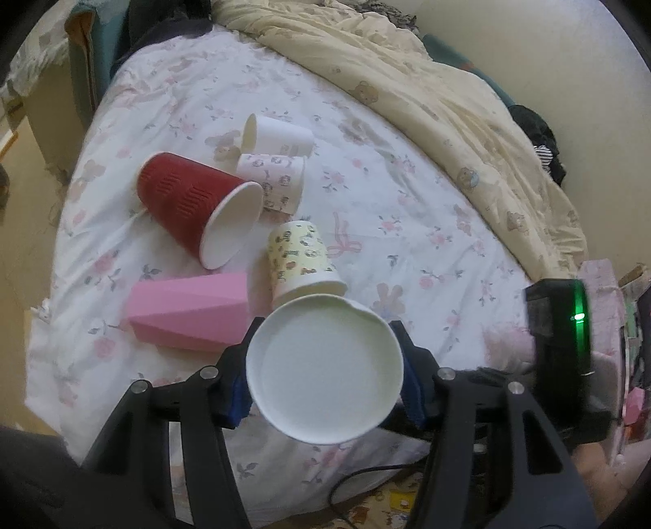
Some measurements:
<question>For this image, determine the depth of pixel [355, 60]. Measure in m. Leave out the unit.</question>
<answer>0.440</answer>
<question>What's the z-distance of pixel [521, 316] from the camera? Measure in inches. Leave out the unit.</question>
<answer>13.8</answer>
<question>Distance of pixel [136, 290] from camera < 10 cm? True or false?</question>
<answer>false</answer>
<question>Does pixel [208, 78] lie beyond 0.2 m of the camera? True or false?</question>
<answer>true</answer>
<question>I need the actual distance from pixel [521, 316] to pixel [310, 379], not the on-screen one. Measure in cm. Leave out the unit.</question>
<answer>46.2</answer>
